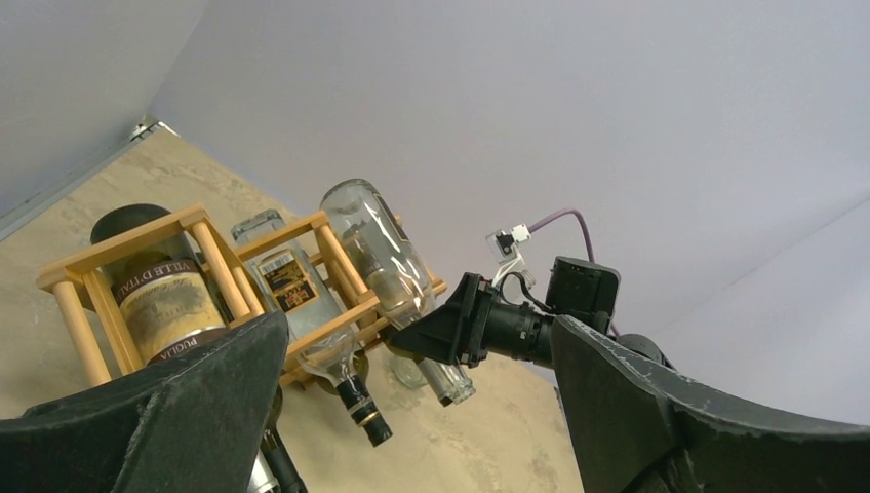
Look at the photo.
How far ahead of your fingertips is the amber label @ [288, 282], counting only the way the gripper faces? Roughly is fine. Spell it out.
Twenty-three centimetres

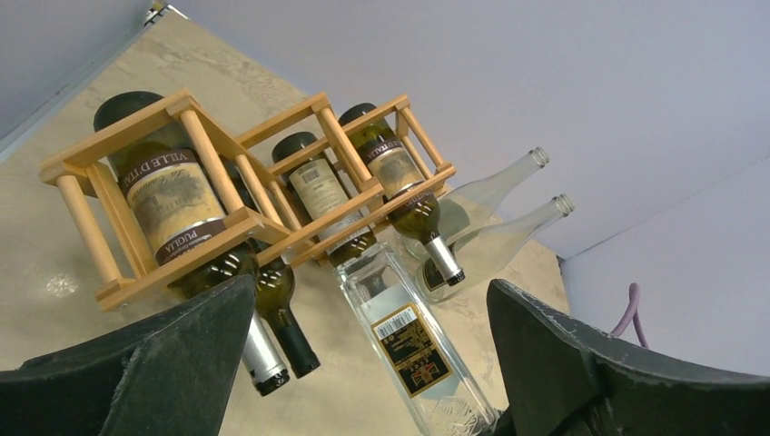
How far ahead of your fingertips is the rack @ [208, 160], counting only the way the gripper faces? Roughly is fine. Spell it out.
Sixteen centimetres

